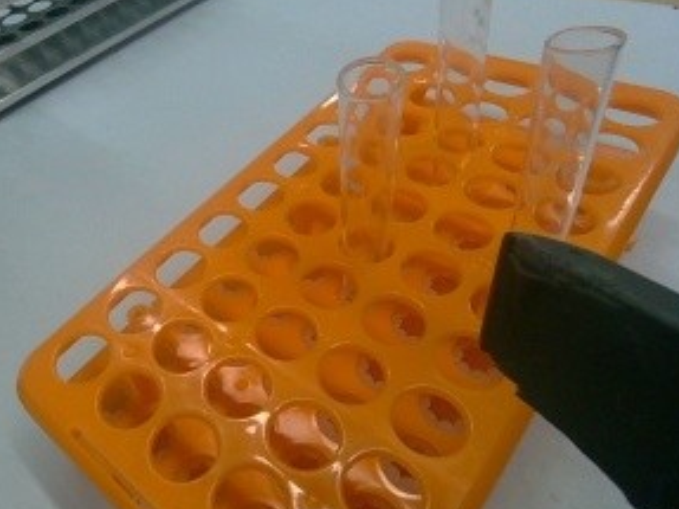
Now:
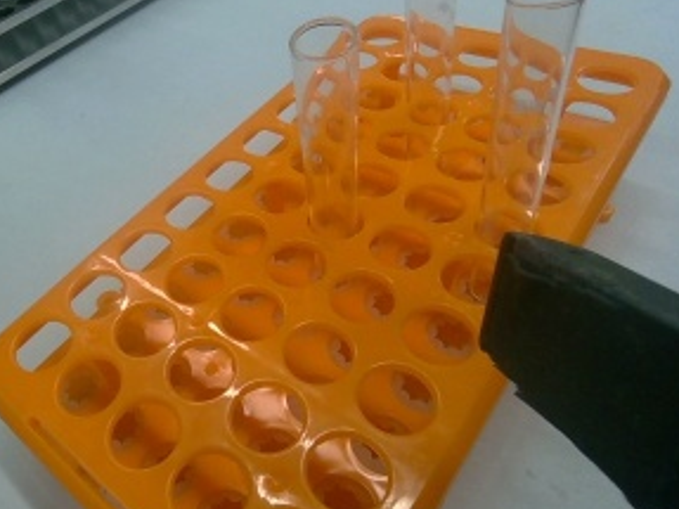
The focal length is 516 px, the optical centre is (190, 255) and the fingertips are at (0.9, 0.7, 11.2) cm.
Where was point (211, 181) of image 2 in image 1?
[242, 200]
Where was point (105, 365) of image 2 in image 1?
[141, 379]
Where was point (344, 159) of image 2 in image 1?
[377, 185]
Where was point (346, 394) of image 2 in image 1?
[380, 415]
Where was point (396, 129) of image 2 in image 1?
[423, 154]
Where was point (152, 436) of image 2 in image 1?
[184, 451]
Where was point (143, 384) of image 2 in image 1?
[182, 400]
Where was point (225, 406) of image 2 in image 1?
[263, 423]
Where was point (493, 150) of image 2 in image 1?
[524, 180]
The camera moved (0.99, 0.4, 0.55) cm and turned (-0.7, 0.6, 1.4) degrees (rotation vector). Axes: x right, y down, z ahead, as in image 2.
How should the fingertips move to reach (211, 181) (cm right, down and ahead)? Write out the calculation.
In image 1: (242, 200)
Lens distortion: small
Without the rotation = (242, 200) rotated by (0.7, -0.6, -1.4) degrees = (235, 192)
Shift in x = 235 − 211 = 24 px
Pixels from centre = 235 − 190 = 45 px
Depth = (focal length × move right − pixels from centre × move ahead) / shift = (516 × 0.99 − 45 × 0.55) / 24 = (510.84 − 24.75) / 24 = 486.09 / 24 = 20.3 cm
Right of the camera = (x − centre x) × depth / focal length = (211 − 190) × 20.3 / 516 = 0.8 cm
Down from the camera = (y − centre y) × depth / focal length = (181 − 255) × 20.3 / 516 = -2.9 cm
Offset = (right, down, depth) − fingertips = (0.8, -2.9, 20.3) − (0.9, 0.7, 11.2) = (-0.1, -3.6, 9.1) cm
Would the fingertips close on that exact spot? no
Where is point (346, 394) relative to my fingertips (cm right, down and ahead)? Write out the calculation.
In image 1: (380, 415)
Lens distortion: small
Without the rotation = (380, 415) rotated by (0.7, -0.6, -1.4) degrees = (377, 403)
Shift in x = 377 − 346 = 31 px
Pixels from centre = 377 − 190 = 187 px
Depth = (focal length × move right − pixels from centre × move ahead) / shift = (516 × 0.99 − 187 × 0.55) / 31 = (510.84 − 102.85) / 31 = 407.99 / 31 = 13.2 cm
Right of the camera = (x − centre x) × depth / focal length = (346 − 190) × 13.2 / 516 = 4.0 cm
Down from the camera = (y − centre y) × depth / focal length = (394 − 255) × 13.2 / 516 = 3.6 cm
Offset = (right, down, depth) − fingertips = (4.0, 3.6, 13.2) − (0.9, 0.7, 11.2) = (3.1, 2.9, 2.0) cm
Would the fingertips close on that exact spot? no
